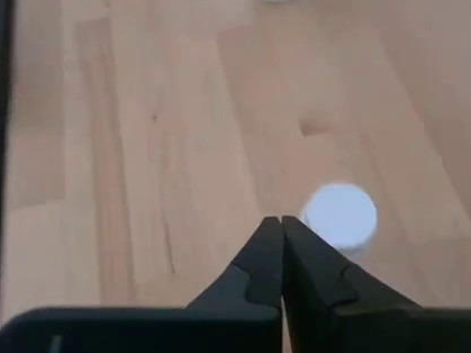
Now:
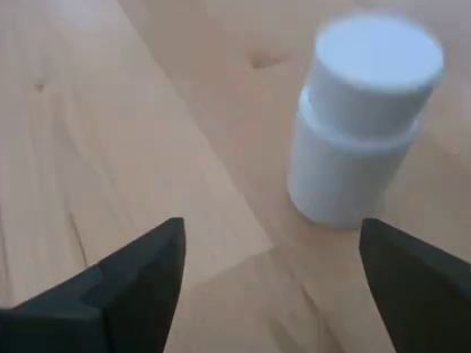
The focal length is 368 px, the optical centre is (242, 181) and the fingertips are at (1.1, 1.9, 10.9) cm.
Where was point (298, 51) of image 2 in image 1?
[341, 122]
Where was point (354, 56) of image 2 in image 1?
[330, 217]
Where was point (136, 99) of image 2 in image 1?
[215, 145]
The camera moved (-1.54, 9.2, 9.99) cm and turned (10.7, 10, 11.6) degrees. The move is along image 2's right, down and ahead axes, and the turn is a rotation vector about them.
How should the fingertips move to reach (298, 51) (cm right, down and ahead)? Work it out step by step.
In image 1: (341, 122)
Lens distortion: small
Corrected for the turn = (341, 122) rotated by (-10.7, -10, -11.6) degrees = (267, 180)
Parallax in y = 180 - 51 = 129 px
Pixels from centre = 180 - 181 = -1 px
Depth = (focal length * move down - pixels from centre * move ahead) / parallax = (368 * 9.2 - (-1) * 9.99) / 129 = (3385.6 - (-9.99)) / 129 = 3395.59 / 129 = 26.3 cm
Right of the camera = (x - centre x) * depth / focal length = (298 - 242) * 26.3 / 368 = 4.0 cm
Down from the camera = (y - centre y) * depth / focal length = (51 - 181) * 26.3 / 368 = -9.3 cm
From the fingertips = (right, down, depth) - fingertips = (4.0, -9.3, 26.3) - (1.1, 1.9, 10.9) = (2.9, -11.2, 15.4) cm
Is that point where the fingertips would close? no
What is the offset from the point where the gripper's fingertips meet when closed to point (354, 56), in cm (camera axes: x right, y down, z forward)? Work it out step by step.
In image 1: (330, 217)
Lens distortion: small
Corrected for the turn = (330, 217) rotated by (-10.7, -10, -11.6) degrees = (279, 274)
Parallax in y = 274 - 56 = 218 px
Pixels from centre = 274 - 181 = 93 px
Depth = (focal length * move down - pixels from centre * move ahead) / parallax = (368 * 9.2 - 93 * 9.99) / 218 = (3385.6 - 929.07) / 218 = 2456.53 / 218 = 11.3 cm
Right of the camera = (x - centre x) * depth / focal length = (354 - 242) * 11.3 / 368 = 3.4 cm
Down from the camera = (y - centre y) * depth / focal length = (56 - 181) * 11.3 / 368 = -3.8 cm
From the fingertips = (right, down, depth) - fingertips = (3.4, -3.8, 11.3) - (1.1, 1.9, 10.9) = (2.3, -5.7, 0.4) cm
Is that point where the fingertips would close? no
